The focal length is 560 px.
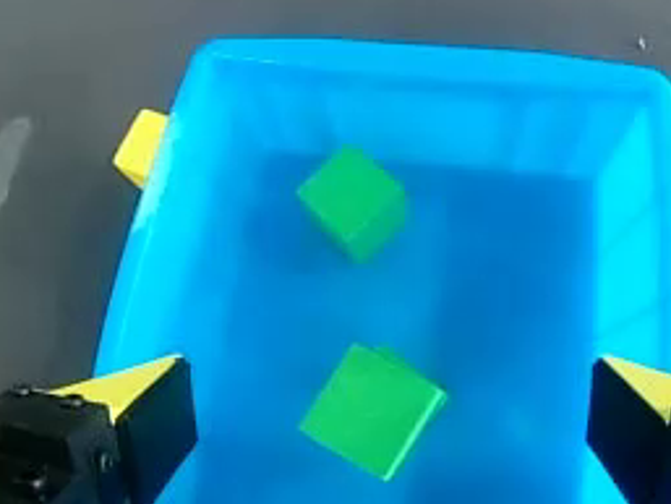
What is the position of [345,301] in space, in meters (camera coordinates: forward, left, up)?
(0.218, -0.004, -0.020)

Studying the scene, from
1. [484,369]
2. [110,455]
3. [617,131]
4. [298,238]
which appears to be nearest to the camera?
[110,455]

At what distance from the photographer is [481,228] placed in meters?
0.21

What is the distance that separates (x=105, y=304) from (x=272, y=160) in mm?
105

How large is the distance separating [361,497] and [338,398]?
2.81 inches

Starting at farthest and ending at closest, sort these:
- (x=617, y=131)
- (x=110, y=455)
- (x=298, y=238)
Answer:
(x=298, y=238), (x=617, y=131), (x=110, y=455)

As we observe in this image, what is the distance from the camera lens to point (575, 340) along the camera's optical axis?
19.4 cm

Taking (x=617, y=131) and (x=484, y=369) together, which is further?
(x=484, y=369)

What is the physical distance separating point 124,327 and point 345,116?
0.368 feet

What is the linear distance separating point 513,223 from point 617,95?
0.07m

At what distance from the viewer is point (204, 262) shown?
0.22 m

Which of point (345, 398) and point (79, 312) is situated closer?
point (345, 398)

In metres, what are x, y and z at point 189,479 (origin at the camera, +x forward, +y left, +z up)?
(0.209, 0.062, -0.094)

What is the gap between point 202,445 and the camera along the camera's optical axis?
0.700 feet

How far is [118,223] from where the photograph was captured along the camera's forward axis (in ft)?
0.85

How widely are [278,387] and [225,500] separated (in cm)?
5.3

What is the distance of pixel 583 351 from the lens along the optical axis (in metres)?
0.19

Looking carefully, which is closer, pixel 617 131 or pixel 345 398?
pixel 345 398

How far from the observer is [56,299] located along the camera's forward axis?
0.25 metres

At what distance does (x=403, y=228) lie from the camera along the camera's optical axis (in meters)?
0.22

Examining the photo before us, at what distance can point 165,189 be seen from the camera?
0.583 ft

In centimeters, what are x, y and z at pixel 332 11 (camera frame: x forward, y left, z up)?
(27.3, 0.4, 12.6)

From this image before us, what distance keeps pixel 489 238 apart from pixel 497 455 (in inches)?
3.36
